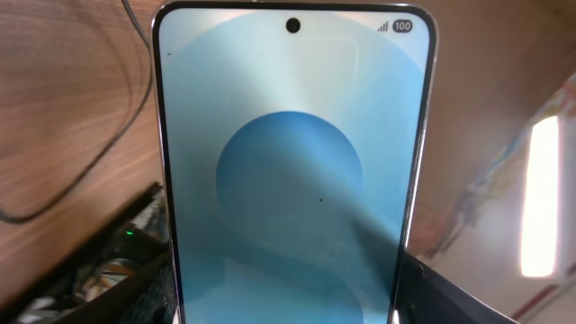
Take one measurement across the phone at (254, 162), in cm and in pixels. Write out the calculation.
Real span ≈ 6.8 cm
Opposite edges: (163, 161), (417, 165)
Span in the image = √((417 - 163)² + (165 - 161)²) = 254 px
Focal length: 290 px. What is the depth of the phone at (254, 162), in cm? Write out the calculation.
Depth = focal length × real span / span in the image = 290 × 6.8 / 254 = 7.8 cm
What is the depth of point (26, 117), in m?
0.218
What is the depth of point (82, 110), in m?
0.272
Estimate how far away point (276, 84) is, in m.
0.072
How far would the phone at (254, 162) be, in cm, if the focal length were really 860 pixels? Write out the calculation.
Depth = focal length × real span / span in the image = 860 × 6.8 / 254 = 23.0 cm
